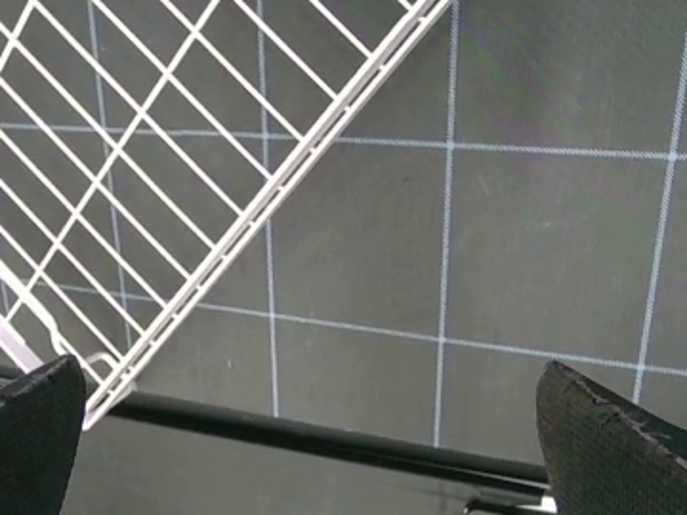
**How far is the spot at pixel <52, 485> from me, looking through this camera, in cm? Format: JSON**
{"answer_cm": 12.9}

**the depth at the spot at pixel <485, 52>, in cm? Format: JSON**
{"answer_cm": 36.6}

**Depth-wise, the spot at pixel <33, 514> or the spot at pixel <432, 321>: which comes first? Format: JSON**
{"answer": "spot at pixel <33, 514>"}

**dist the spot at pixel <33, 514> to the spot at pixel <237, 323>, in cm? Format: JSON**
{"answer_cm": 34.3}

